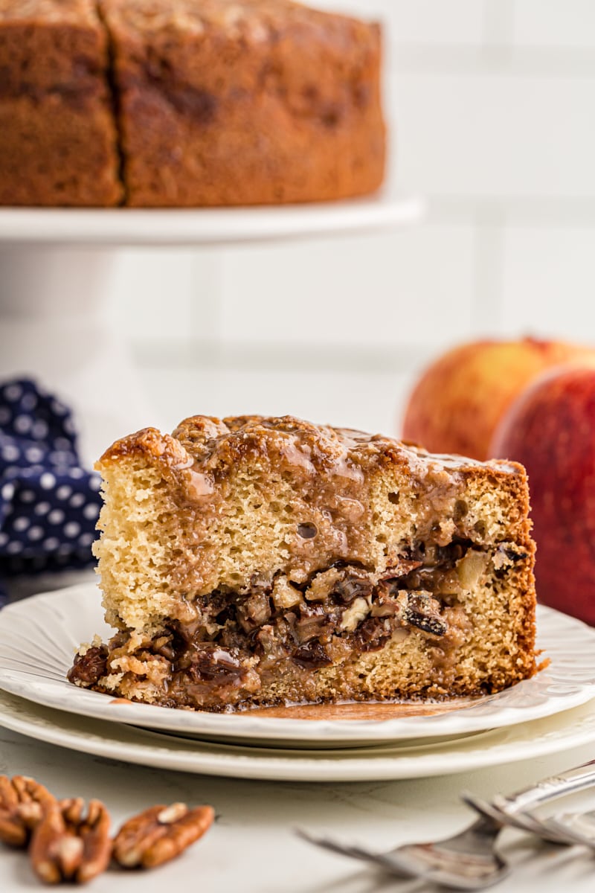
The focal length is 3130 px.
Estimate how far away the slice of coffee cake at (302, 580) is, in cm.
74.0
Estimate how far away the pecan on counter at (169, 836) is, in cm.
68.3
